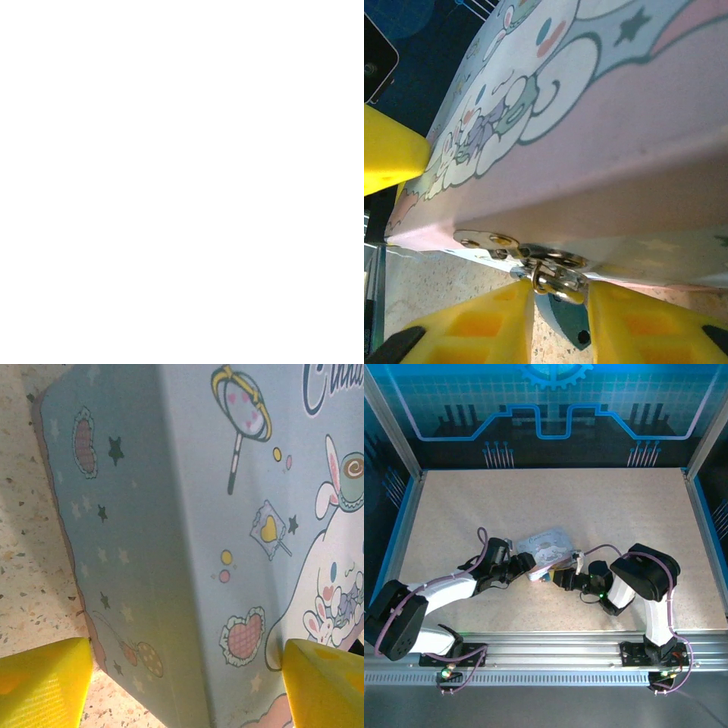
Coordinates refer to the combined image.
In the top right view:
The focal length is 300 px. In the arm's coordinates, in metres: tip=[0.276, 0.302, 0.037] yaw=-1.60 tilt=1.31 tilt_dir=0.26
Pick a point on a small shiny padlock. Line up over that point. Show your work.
Small shiny padlock: pixel (556, 277)
Spot straight below the gripper: (560, 295)
Offset right in the picture ≈ 0.007 m
Offset up in the picture ≈ 0.001 m
Picture right, in the arm's axes = (cos(yaw), sin(yaw)) = (cos(-1.60), sin(-1.60)) = (-0.029, -1.000)
Picture up, in the arm's axes = (-sin(yaw), cos(yaw)) = (1.000, -0.029)
Move = offset right * picture right + offset up * picture up = 0.007 * (-0.029, -1.000) + 0.001 * (1.000, -0.029) = (0.001, -0.007) m
New position = tip + move = (0.276, 0.302) + (0.001, -0.007) = (0.277, 0.295) m
Distance to move = sqrt(0.001^2 + (-0.007)^2) = 0.007 m
Lined up before the move (within 0.02 m)? 0.007 < 0.02, so yes
